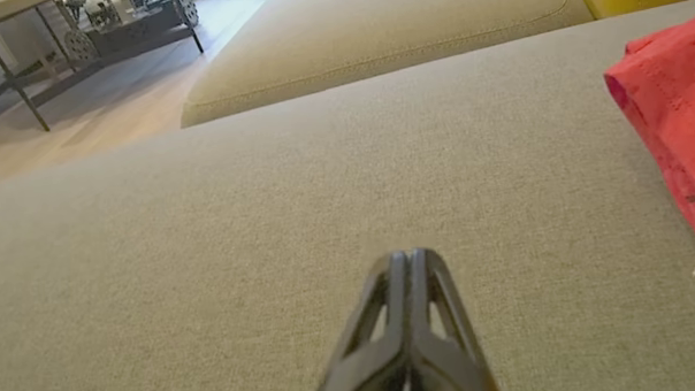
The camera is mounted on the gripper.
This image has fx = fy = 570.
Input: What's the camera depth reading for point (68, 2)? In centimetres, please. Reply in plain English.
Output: Approximately 299.3 centimeters.
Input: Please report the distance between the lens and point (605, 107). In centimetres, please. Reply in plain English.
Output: Depth: 31.6 centimeters.
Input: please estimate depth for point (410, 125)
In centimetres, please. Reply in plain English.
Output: Point (410, 125) sits about 37.5 centimeters away.
